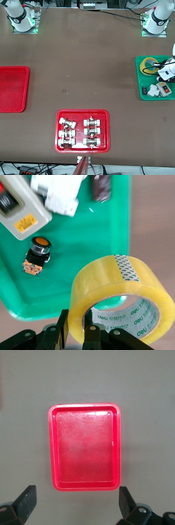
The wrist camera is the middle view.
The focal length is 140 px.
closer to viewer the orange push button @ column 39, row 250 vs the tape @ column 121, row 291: the tape
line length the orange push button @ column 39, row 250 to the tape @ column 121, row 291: 6.5 inches
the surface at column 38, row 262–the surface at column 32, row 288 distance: 3.8 inches
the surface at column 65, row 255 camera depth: 11.0 inches
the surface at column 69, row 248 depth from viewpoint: 10.8 inches
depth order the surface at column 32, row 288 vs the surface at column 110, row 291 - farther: the surface at column 32, row 288
